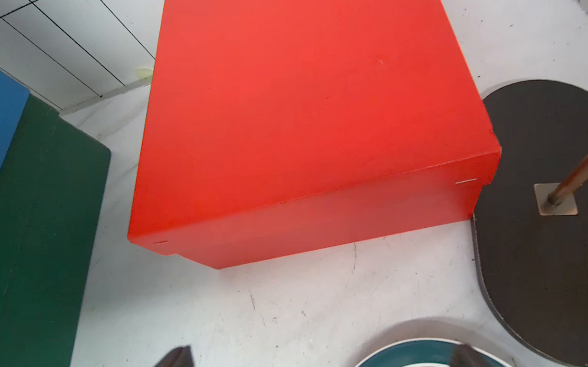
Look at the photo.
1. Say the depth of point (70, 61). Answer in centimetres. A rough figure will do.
51 centimetres
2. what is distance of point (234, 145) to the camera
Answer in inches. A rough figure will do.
10 inches
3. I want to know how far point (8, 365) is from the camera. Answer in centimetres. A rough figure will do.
31 centimetres
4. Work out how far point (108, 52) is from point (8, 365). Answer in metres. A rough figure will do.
0.38 metres
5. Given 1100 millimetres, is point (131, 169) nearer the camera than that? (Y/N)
Y
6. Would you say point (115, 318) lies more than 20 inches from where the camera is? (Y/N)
N
